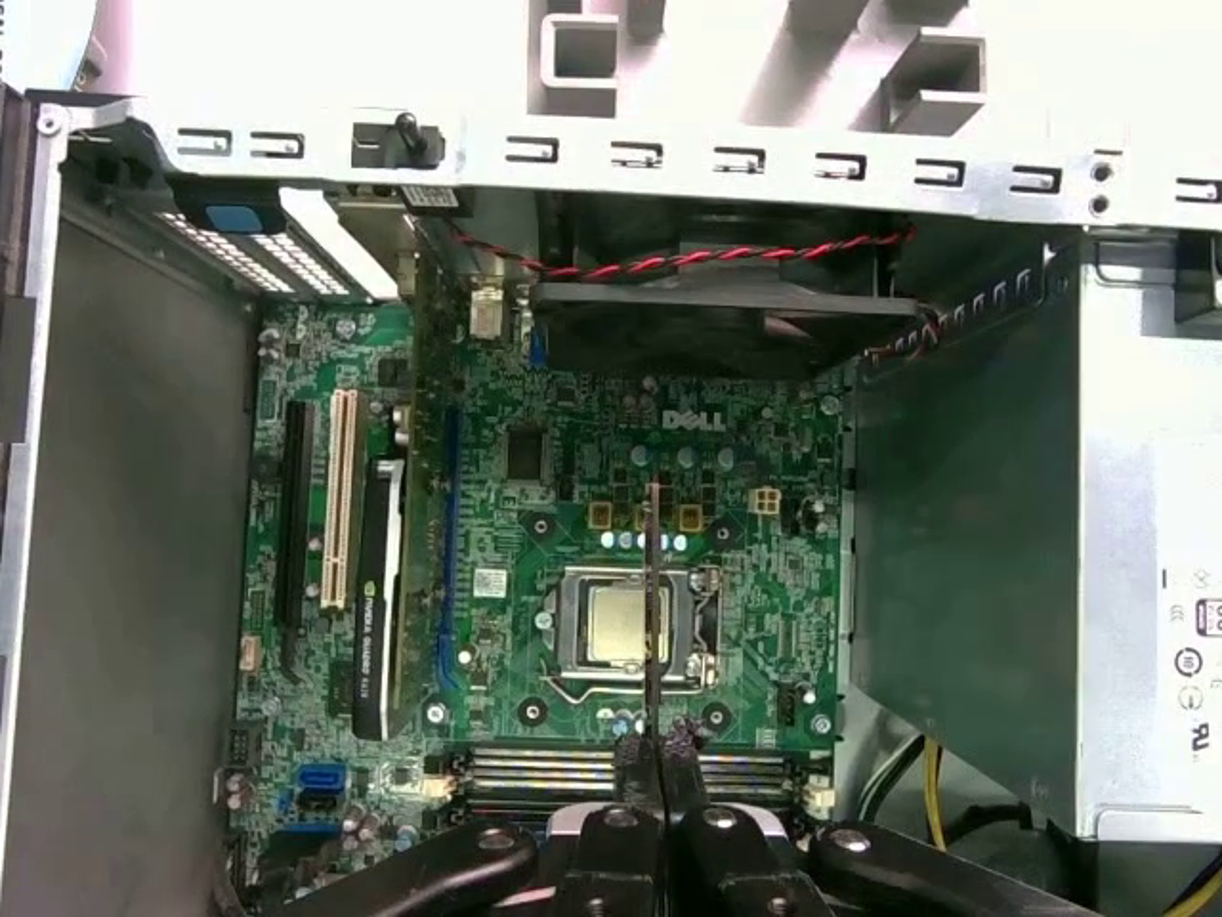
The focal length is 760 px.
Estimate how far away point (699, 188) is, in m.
0.160
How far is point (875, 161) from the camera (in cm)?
16.2
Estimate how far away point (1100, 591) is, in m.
0.174
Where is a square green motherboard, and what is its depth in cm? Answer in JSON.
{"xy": [443, 606], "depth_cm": 29.5}
